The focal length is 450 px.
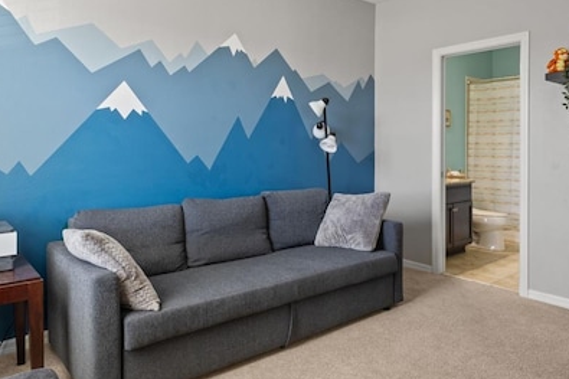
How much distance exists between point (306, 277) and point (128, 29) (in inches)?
76.9

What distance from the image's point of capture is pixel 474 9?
3.86m

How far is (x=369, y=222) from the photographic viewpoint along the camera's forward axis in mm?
3297

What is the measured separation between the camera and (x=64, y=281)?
7.27 feet

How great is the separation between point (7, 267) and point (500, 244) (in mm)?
4961

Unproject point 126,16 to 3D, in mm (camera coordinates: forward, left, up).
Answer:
(2872, 1042, 1137)

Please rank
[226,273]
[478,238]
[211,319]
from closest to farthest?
[211,319], [226,273], [478,238]

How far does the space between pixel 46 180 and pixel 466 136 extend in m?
5.32

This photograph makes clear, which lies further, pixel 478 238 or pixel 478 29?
pixel 478 238

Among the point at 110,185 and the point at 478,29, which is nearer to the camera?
the point at 110,185

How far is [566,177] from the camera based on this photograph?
3.44m

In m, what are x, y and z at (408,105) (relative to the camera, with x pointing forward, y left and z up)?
(4.39, -1.19, 0.82)

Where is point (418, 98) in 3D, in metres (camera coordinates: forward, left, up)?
(4.30, -1.27, 0.87)

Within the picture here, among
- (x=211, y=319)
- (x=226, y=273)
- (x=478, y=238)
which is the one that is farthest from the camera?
(x=478, y=238)

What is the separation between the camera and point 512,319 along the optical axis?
3223 millimetres

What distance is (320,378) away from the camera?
2377mm

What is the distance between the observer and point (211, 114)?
3360 millimetres

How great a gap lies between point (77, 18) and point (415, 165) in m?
3.15

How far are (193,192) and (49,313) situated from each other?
1.21 metres

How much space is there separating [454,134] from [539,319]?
328cm

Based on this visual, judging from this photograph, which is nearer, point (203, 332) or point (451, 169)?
point (203, 332)

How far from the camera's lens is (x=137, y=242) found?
269 cm

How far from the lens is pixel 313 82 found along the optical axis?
4075 millimetres
